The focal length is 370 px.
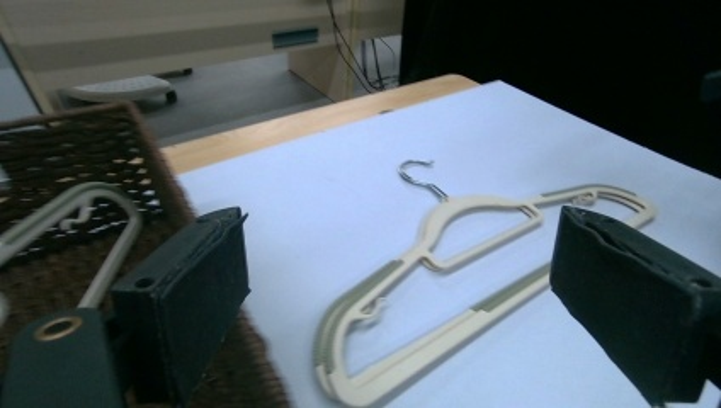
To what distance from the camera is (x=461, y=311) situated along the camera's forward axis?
0.306 metres

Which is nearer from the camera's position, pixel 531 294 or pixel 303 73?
pixel 531 294

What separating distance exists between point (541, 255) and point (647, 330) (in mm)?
318

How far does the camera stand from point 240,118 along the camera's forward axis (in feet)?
5.598

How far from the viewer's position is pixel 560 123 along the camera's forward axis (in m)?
0.578

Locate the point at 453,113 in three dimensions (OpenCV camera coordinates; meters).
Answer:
(0.145, -0.143, 0.578)

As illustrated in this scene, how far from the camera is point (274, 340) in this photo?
0.892 feet

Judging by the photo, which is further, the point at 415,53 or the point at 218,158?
the point at 415,53

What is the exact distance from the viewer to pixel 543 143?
529 mm

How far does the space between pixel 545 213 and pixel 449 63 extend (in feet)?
3.160

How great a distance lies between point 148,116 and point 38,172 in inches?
63.17

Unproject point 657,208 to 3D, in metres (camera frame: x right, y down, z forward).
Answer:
(0.349, 0.005, 0.431)

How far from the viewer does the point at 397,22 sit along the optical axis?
1761 millimetres

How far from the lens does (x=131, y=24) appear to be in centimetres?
117.6

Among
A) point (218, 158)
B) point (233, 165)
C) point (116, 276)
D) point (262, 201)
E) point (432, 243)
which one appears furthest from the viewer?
point (218, 158)

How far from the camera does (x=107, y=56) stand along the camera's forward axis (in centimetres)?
118.8

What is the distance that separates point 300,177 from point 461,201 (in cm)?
18.5
